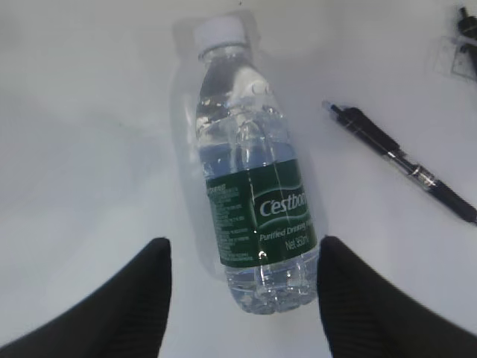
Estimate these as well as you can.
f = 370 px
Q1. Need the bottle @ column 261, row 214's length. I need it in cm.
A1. 17.6

